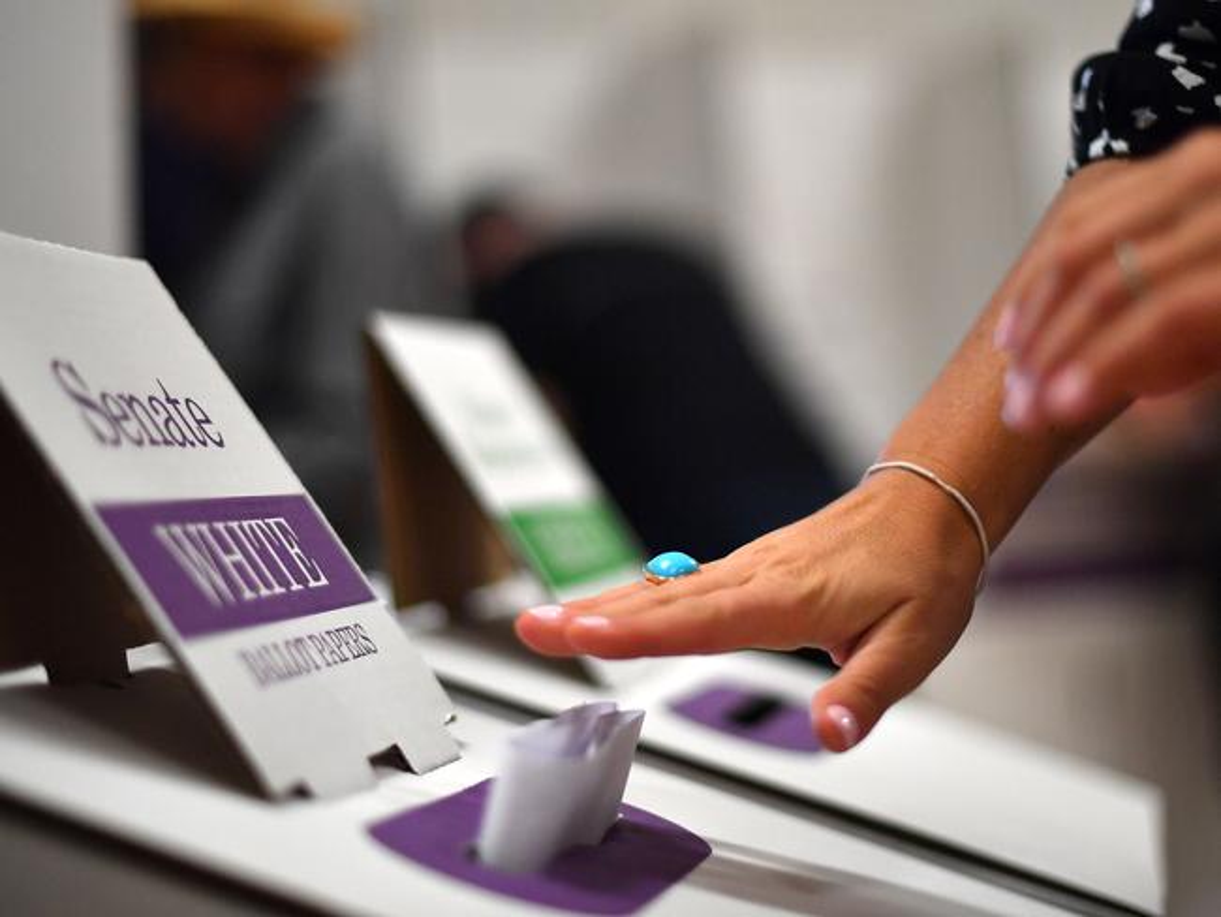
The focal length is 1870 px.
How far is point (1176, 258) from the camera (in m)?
0.66
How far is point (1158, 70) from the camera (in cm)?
83.3
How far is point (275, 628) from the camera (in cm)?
72.0
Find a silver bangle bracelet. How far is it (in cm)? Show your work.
Position in the image: (955, 497)
Edge pixels: (898, 461), (990, 559)
Span in pixels = sqrt((990 - 898)^2 + (559 - 461)^2) = 134 px
Physical span: about 6.0 cm
Distance from the camera = focal length * physical span / span in pixels = 1870 * 6.0 / 134 = 83.7 cm
